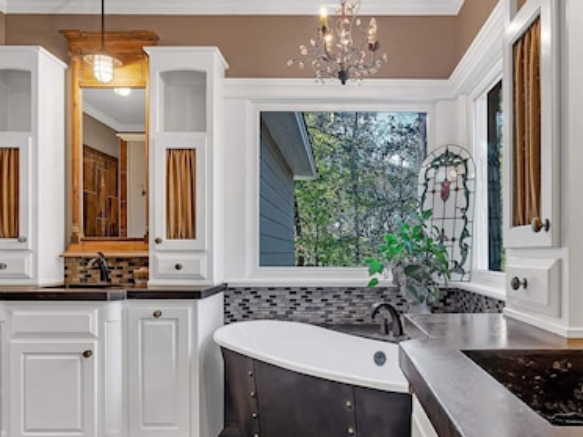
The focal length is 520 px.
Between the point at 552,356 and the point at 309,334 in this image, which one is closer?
the point at 552,356

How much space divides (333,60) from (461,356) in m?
1.97

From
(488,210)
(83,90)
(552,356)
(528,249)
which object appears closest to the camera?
(552,356)

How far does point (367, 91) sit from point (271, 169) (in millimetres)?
860

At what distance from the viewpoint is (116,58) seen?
3.71m

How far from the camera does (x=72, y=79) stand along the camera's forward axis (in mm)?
3772

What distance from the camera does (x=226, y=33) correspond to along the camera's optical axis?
12.2 feet

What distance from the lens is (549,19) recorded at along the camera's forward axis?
55.8 inches

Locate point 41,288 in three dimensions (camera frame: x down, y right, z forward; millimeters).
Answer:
(411, -1412, 3179)

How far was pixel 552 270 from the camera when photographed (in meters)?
1.39

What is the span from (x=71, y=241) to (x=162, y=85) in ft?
3.99

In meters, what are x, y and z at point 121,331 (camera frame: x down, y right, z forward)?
(0.63, -0.93, 3.01)

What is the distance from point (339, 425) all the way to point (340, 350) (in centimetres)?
122

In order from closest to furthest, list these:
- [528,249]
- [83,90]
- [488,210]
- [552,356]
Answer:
1. [552,356]
2. [528,249]
3. [488,210]
4. [83,90]

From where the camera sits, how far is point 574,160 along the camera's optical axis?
52.6 inches

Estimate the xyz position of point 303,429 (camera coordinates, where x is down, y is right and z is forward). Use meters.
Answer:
(0.93, 0.05, 2.25)

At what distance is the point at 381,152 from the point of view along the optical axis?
12.0 ft

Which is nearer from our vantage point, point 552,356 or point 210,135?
point 552,356

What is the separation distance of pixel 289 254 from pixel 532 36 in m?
2.39

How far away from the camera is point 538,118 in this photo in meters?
1.55

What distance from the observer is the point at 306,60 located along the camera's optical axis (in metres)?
3.60

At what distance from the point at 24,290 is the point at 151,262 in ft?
2.27

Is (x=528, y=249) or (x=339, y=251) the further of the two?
(x=339, y=251)
